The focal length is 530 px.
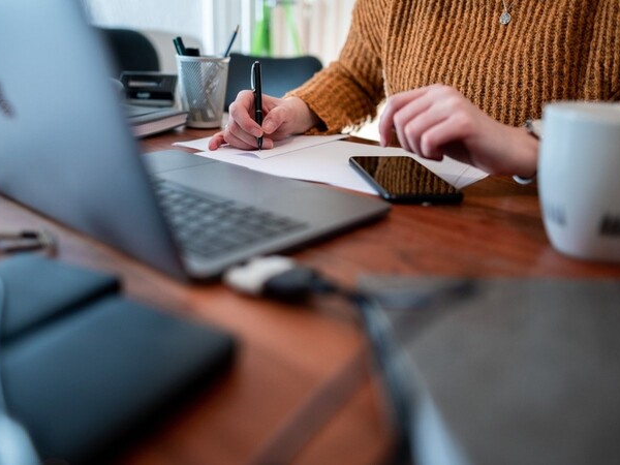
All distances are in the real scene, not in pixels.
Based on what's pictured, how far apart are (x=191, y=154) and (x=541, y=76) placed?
1.94 feet

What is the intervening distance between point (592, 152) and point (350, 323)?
0.23m

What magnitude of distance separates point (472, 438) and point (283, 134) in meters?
0.71

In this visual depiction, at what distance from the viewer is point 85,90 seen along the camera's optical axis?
292mm

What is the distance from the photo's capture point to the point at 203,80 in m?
0.99

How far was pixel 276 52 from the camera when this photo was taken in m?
2.52

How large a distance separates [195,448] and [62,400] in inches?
2.4

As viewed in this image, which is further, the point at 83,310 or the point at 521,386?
the point at 83,310

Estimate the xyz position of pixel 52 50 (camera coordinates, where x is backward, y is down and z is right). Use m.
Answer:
(-0.30, -0.11, -0.15)

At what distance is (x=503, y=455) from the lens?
216 millimetres

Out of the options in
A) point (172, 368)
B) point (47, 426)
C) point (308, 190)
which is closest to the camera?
point (47, 426)

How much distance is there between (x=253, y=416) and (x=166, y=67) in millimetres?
2264

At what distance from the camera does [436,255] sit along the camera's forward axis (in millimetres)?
445

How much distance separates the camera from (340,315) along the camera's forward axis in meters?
0.34

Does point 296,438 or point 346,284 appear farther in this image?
point 346,284

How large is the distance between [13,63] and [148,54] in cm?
157

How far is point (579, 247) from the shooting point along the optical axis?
44 cm

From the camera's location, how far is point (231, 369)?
0.92ft

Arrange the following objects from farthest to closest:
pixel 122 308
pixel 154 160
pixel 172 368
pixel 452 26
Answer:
pixel 452 26
pixel 154 160
pixel 122 308
pixel 172 368

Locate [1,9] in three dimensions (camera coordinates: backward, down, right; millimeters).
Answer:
(-342, -150, -207)

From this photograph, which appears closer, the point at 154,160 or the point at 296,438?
the point at 296,438

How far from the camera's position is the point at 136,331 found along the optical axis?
277 mm

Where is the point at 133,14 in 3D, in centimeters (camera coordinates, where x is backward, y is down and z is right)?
(-207, -87, -70)
